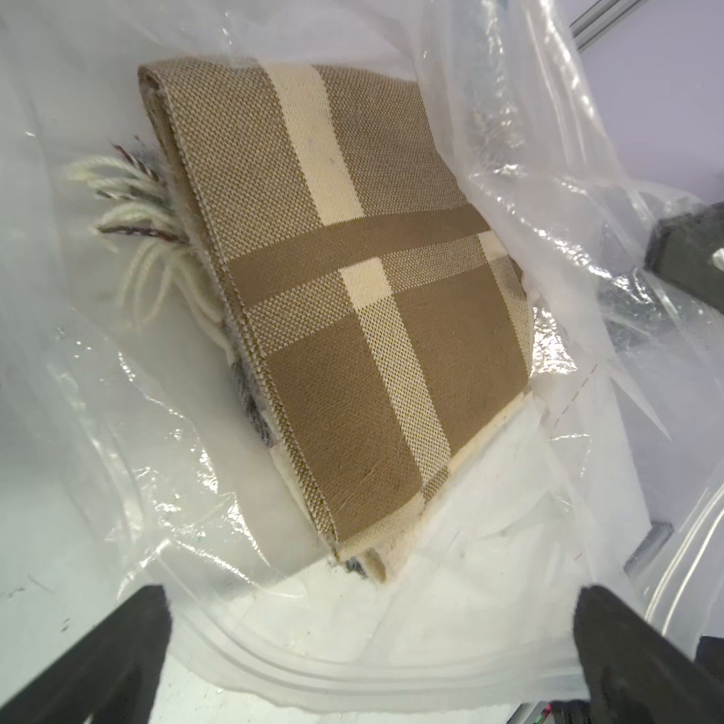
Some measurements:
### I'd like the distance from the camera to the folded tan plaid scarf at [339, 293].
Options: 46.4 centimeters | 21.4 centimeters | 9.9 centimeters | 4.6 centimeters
21.4 centimeters

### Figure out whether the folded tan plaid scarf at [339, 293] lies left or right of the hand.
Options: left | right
left

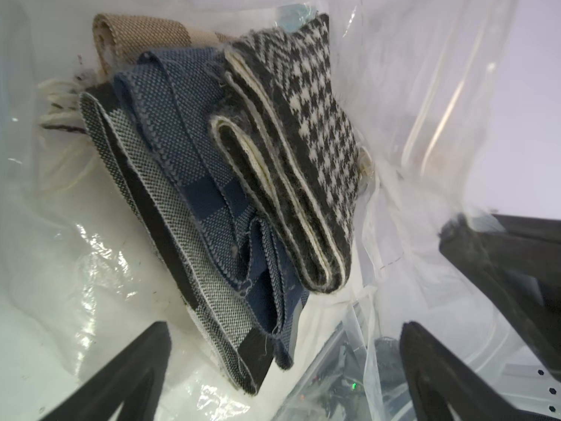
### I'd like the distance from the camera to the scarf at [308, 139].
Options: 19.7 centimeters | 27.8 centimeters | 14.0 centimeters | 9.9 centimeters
19.7 centimeters

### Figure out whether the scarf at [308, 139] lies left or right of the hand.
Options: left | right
right

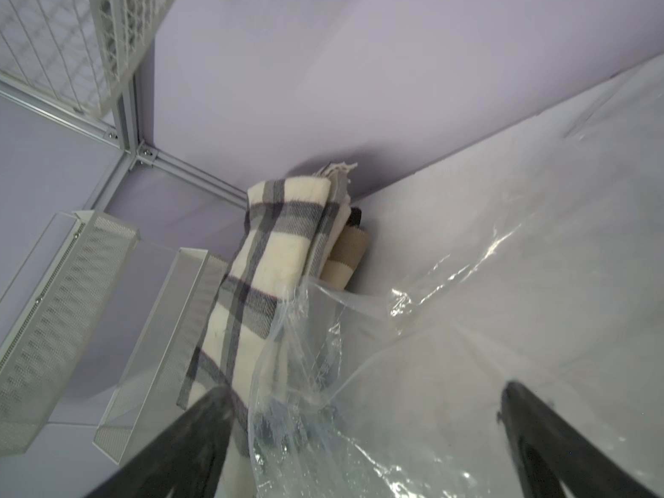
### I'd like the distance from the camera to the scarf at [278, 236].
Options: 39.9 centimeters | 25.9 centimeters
39.9 centimeters

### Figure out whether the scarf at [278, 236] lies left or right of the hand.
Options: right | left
left

